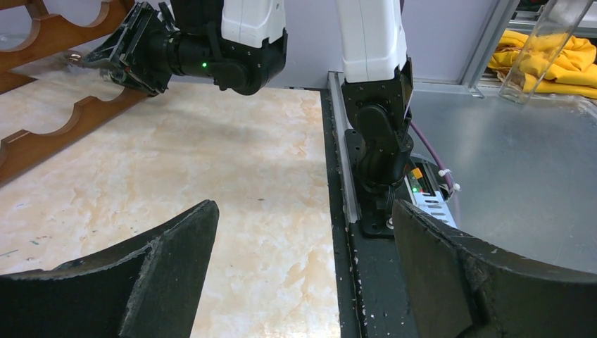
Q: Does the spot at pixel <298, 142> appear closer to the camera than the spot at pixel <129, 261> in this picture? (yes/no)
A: No.
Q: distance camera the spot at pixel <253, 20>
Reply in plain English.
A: Looking through the camera, the spot at pixel <253, 20> is about 32.1 centimeters away.
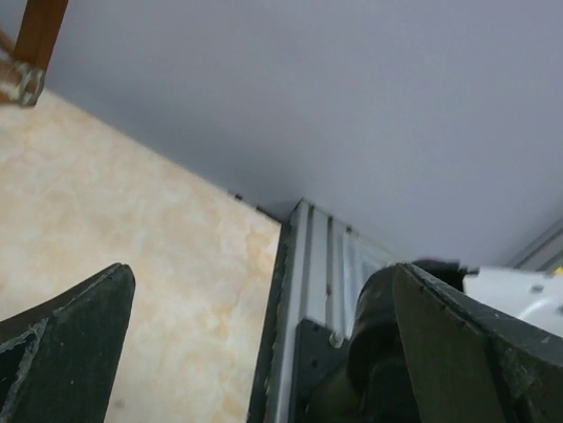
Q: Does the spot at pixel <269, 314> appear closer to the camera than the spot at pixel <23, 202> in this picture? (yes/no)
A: No.
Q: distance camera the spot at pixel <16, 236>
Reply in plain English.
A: Looking through the camera, the spot at pixel <16, 236> is about 31.7 centimeters away.
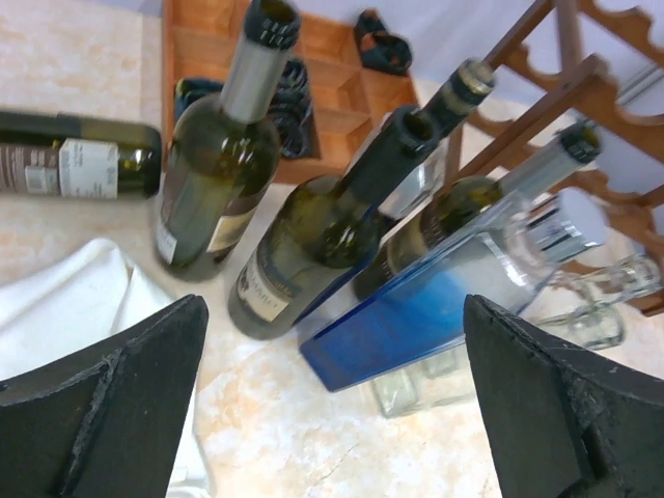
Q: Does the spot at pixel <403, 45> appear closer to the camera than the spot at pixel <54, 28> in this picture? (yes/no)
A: No.
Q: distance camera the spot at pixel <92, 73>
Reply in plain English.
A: Looking through the camera, the spot at pixel <92, 73> is about 50.4 centimeters away.
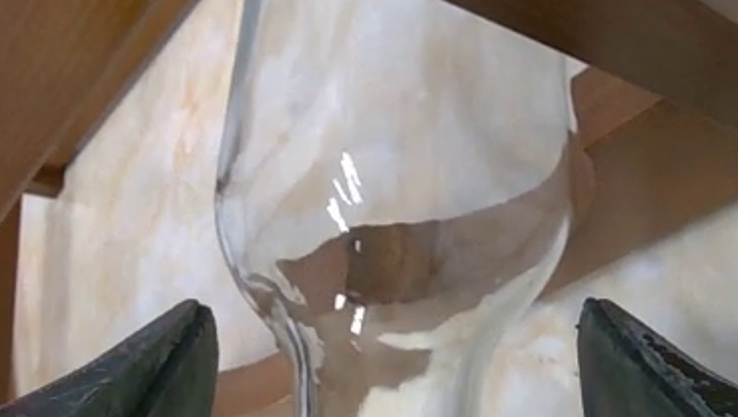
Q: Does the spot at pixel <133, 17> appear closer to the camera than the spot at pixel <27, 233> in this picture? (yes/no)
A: Yes.
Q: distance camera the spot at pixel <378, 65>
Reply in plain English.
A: Looking through the camera, the spot at pixel <378, 65> is about 13.6 centimeters away.
